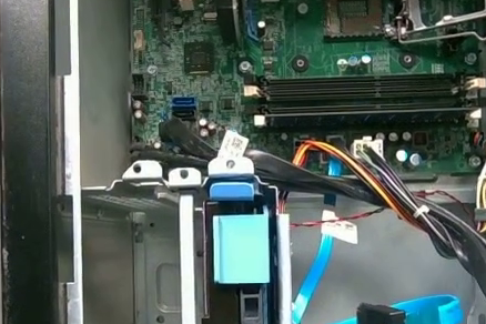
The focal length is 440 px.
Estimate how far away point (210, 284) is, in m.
0.172
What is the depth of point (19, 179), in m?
0.155
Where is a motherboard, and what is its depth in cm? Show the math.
Position in the image: (276, 49)
Edge pixels: (132, 64), (479, 64)
Apparent span = 479 − 132 = 347 px
Physical span ≈ 24.3 cm
Depth = focal length × physical span ÷ apparent span = 440 × 24.3 ÷ 347 = 30.8 cm
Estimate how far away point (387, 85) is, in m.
0.299
